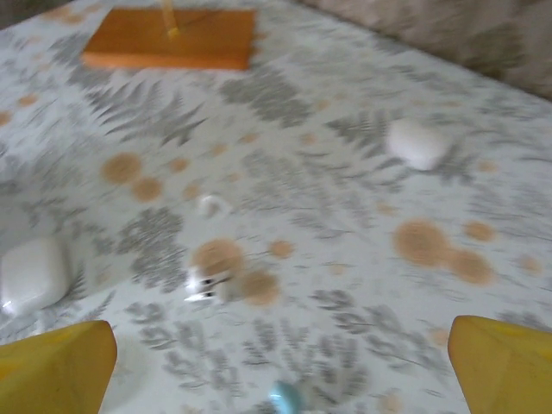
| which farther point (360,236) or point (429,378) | point (360,236) |
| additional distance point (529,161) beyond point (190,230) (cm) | 5 |
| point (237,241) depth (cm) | 29 |
